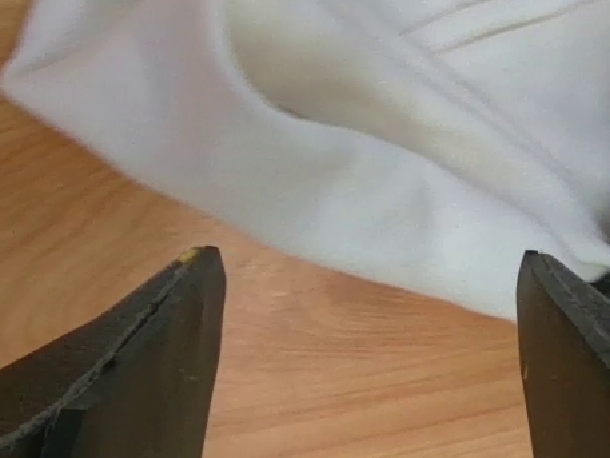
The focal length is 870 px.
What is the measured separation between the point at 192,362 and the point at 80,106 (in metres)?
0.071

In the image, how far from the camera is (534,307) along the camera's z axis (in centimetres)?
13.2

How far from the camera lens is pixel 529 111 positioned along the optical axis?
0.783ft

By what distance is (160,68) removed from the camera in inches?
6.68

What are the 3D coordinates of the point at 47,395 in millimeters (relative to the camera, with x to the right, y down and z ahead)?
(-25, 16, 88)

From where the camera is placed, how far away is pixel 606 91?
0.250 metres

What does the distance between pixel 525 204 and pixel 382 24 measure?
2.31 inches

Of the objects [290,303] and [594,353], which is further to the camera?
[290,303]

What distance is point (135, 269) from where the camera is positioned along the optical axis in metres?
0.205

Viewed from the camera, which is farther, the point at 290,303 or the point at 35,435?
the point at 290,303

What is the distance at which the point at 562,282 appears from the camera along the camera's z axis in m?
0.124

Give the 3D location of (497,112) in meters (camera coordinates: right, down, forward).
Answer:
(0.051, -0.031, 0.226)

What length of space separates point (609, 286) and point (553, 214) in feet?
0.086

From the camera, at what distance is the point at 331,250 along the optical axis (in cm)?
19.3

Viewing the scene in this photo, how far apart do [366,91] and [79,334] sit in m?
0.112

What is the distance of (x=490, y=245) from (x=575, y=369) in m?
0.104

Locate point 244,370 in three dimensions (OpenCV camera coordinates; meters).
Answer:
(-0.014, 0.035, 0.222)

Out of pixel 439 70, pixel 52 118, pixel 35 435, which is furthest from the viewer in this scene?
pixel 439 70

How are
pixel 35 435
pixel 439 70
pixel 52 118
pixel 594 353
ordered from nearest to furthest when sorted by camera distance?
pixel 35 435
pixel 594 353
pixel 52 118
pixel 439 70

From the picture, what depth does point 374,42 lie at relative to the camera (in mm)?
206

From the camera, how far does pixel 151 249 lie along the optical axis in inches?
8.09

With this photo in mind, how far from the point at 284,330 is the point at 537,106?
0.094 meters

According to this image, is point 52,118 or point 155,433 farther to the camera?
point 52,118
